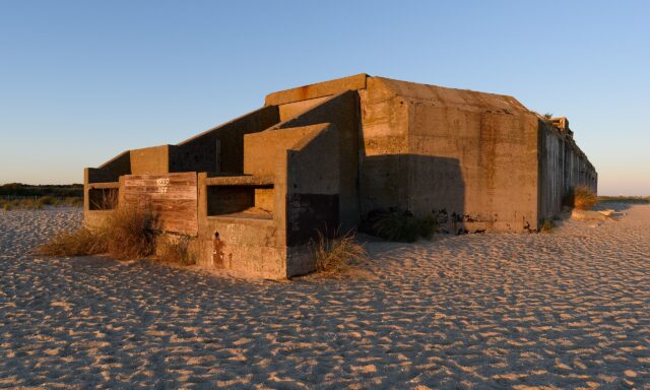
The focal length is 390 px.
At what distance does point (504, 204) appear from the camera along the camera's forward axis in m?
10.8

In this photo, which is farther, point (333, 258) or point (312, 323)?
point (333, 258)

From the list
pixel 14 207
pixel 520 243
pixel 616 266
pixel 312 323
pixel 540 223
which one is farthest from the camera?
pixel 14 207

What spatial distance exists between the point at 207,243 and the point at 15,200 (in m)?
29.6

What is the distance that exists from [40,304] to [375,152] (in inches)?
303

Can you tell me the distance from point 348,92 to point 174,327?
7823 mm

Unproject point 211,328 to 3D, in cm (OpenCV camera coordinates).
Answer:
(-125, 147, 429)

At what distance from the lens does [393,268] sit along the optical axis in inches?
280

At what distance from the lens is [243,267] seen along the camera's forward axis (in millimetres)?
6859

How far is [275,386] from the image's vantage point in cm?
299

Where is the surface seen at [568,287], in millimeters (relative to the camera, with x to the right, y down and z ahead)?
(3719, 1421, 5945)

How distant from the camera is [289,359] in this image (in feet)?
11.4

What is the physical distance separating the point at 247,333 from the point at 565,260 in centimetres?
691

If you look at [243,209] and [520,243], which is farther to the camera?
[520,243]

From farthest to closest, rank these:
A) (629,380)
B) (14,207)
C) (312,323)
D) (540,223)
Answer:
1. (14,207)
2. (540,223)
3. (312,323)
4. (629,380)

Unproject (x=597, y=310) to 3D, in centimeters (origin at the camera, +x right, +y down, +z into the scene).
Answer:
(341, 144, 486)

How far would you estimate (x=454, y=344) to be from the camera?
3.80 meters

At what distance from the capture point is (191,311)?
495 centimetres

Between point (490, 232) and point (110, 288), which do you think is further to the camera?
point (490, 232)

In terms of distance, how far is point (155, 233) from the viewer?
8.60 meters

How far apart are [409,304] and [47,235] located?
11933 millimetres

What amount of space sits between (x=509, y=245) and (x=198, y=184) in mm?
7238

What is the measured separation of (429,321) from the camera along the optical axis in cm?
448
